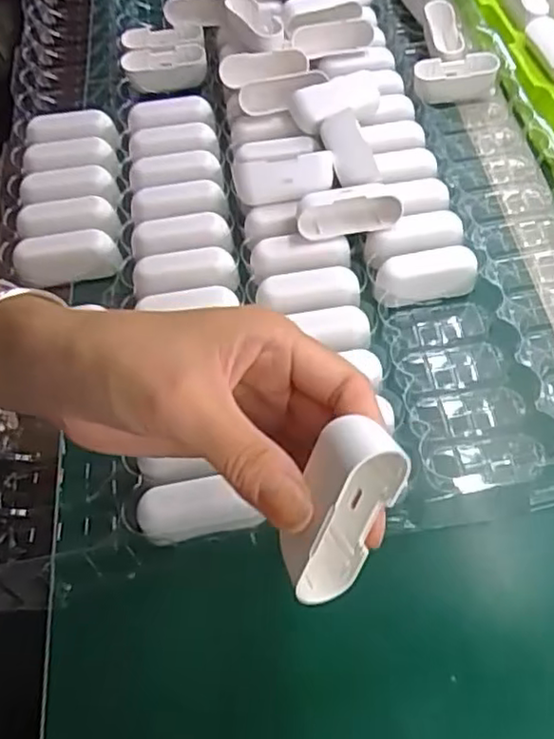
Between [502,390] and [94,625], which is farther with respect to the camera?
[502,390]

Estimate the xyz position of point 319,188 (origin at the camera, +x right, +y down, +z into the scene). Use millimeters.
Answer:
(28, -116, 413)

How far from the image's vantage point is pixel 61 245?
1.380 ft

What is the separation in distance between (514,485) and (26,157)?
391mm

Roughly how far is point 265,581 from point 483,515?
11.8 cm

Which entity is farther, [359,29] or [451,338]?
[359,29]

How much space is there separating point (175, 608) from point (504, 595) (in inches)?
6.49

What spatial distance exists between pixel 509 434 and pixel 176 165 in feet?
0.94

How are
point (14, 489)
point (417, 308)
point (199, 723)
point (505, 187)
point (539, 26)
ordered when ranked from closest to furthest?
point (199, 723)
point (14, 489)
point (417, 308)
point (505, 187)
point (539, 26)

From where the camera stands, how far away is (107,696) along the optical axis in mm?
319

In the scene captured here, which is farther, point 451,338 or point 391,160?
point 391,160

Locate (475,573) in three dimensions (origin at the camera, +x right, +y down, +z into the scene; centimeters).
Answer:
(10.1, 10.3, 32.4)

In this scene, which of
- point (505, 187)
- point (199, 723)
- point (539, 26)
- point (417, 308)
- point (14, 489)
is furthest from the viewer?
point (539, 26)

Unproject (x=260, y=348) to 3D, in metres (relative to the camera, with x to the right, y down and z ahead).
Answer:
(-0.006, -0.008, 0.241)

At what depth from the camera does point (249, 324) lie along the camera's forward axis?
0.24m

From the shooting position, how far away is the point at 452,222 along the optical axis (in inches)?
15.98

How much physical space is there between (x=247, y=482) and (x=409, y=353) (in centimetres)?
19.5

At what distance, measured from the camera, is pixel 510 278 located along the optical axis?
406mm

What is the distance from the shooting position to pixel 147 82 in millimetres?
519

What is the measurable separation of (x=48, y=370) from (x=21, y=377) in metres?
0.02

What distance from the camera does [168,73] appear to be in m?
0.52

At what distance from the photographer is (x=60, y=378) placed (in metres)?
0.25

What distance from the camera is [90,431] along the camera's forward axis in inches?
10.15
